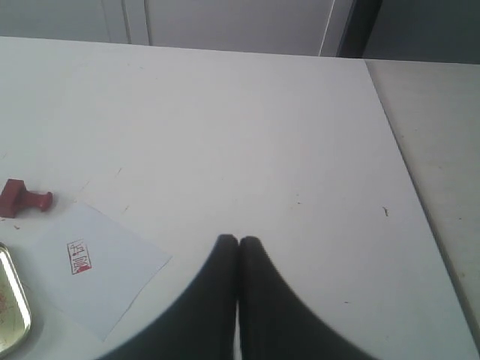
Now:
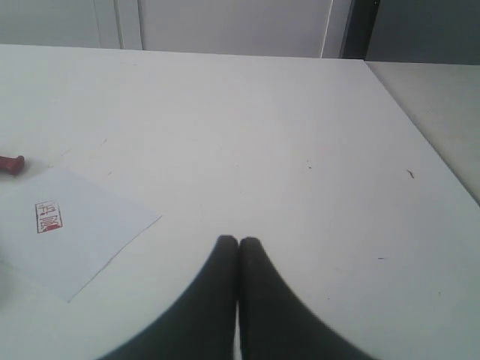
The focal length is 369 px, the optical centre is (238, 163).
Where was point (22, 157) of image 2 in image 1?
[50, 193]
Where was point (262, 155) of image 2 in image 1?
[258, 189]
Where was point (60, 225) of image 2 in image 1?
[89, 266]
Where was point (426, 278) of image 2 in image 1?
[381, 322]
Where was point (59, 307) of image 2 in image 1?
[97, 346]
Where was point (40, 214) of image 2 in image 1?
[72, 254]
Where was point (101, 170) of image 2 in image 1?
[118, 206]
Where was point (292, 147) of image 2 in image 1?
[285, 179]
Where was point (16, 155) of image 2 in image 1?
[44, 191]
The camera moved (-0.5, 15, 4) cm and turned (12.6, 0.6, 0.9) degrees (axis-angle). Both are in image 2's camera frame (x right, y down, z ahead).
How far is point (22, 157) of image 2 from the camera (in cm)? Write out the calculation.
Match in image 1: (50, 193)
Lens distortion: small
Corrected for the turn = (50, 193) rotated by (-12.6, -0.6, -0.9) degrees = (38, 281)
Parallax in y = 281 - 157 = 124 px
Pixels from centre = 281 - 163 = 118 px
Depth = (focal length * move down - pixels from centre * move ahead) / parallax = (369 * 15 - 118 * 4) / 124 = (5535 - 472) / 124 = 5063 / 124 = 40.8 cm
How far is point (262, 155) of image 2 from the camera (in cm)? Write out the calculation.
Match in image 1: (258, 189)
Lens distortion: small
Corrected for the turn = (258, 189) rotated by (-12.6, -0.6, -0.9) degrees = (256, 273)
Parallax in y = 273 - 155 = 118 px
Pixels from centre = 273 - 163 = 110 px
Depth = (focal length * move down - pixels from centre * move ahead) / parallax = (369 * 15 - 110 * 4) / 118 = (5535 - 440) / 118 = 5095 / 118 = 43.2 cm
